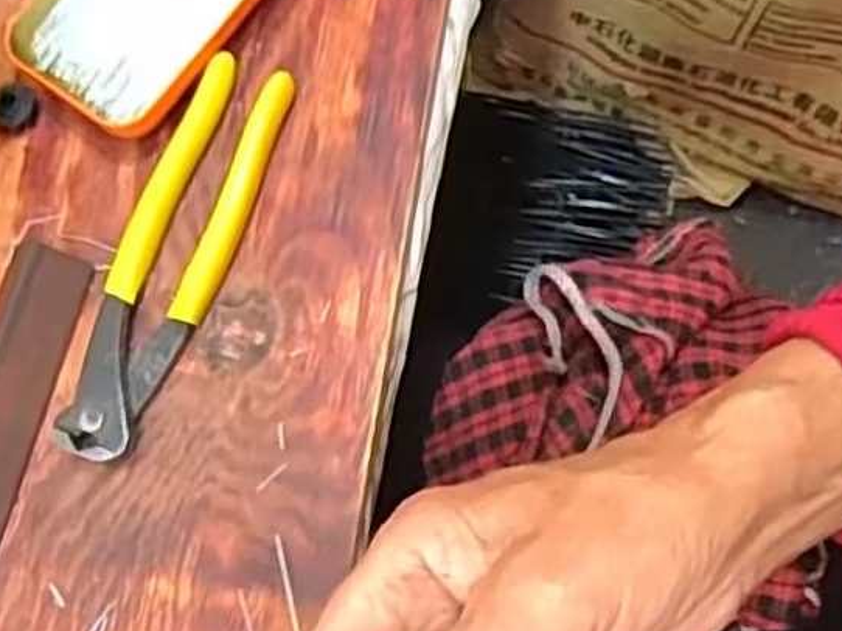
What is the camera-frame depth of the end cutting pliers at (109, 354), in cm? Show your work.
Edges: (279, 71), (98, 464)
Physical size parallel to the image plane ≈ 16.4 cm
Apparent size = √((279 − 98)² + (464 − 71)²) = 433 px
Focal length ≈ 1090 px
Depth = focal length × physical size ÷ apparent size = 1090 × 16.4 ÷ 433 = 41.3 cm
